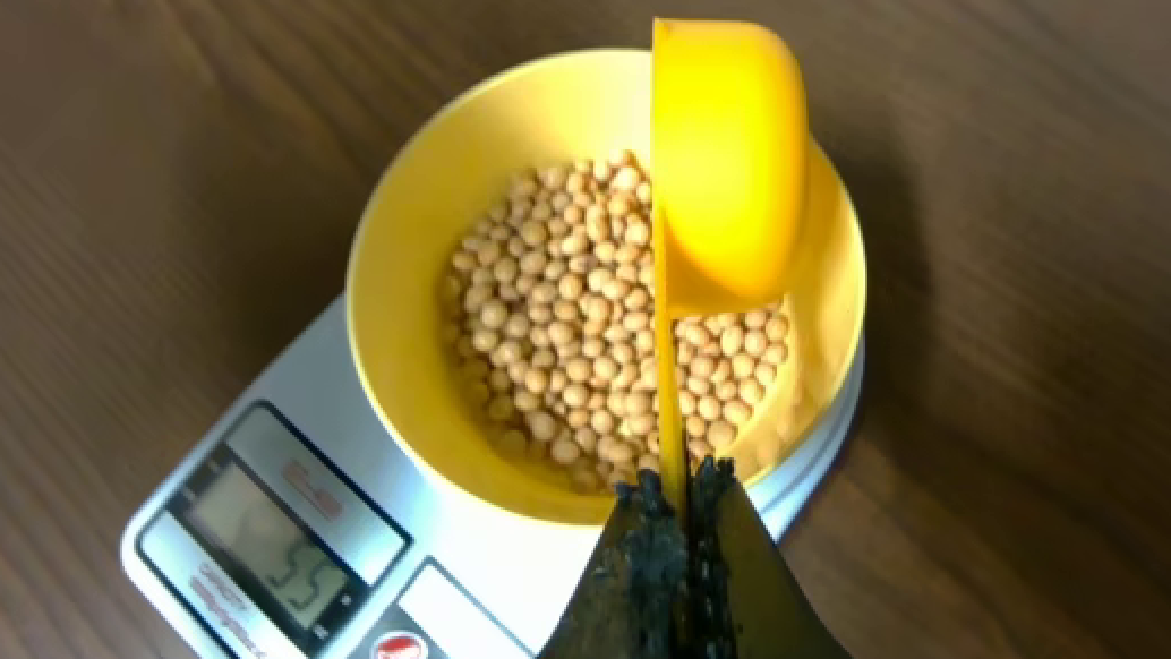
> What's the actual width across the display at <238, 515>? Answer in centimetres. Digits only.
1.8
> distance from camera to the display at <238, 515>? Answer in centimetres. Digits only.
21.2
